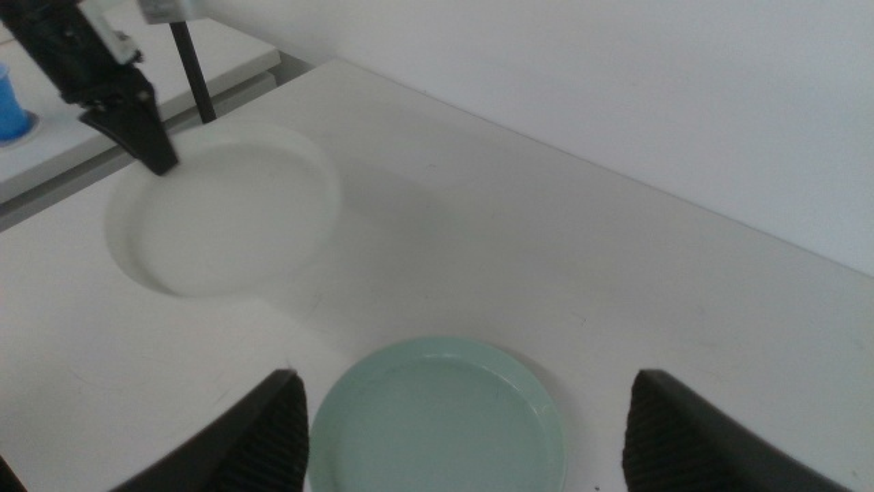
<question>How far in the gripper's pointing direction does the mint green bowl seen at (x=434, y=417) lie beyond the fingertips?</question>
<answer>Roughly 31 centimetres.</answer>
<question>Would the gripper have to move left or right to meet the mint green bowl?</question>
<answer>Left.</answer>
